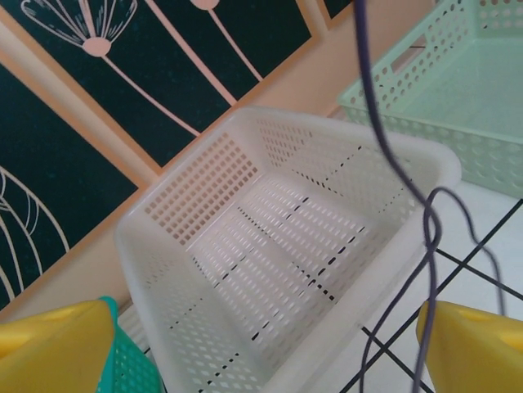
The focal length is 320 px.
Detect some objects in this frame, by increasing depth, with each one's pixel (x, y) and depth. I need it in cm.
teal plastic basket: [127, 369]; 29.6 cm
white plastic basket: [259, 255]; 40.5 cm
light green plastic basket: [455, 80]; 42.8 cm

